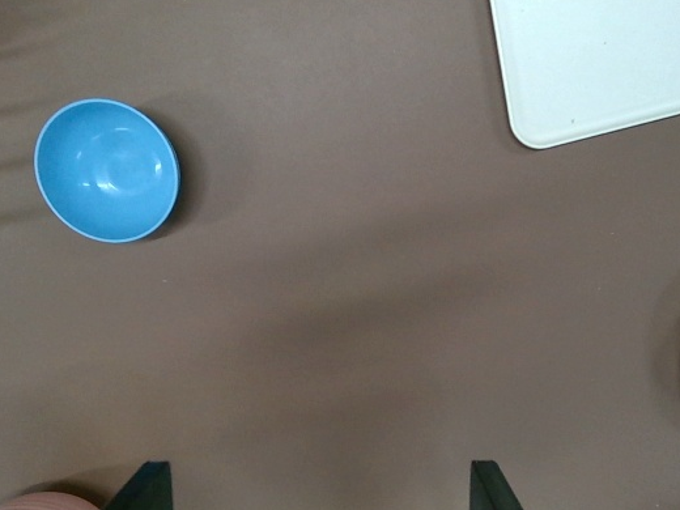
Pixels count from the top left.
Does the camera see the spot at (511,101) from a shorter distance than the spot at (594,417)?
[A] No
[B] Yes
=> B
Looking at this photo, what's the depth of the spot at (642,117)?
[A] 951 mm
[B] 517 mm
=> B
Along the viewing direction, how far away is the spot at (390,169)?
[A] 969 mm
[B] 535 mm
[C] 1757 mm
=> B
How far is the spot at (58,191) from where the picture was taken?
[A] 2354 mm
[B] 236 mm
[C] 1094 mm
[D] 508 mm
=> D
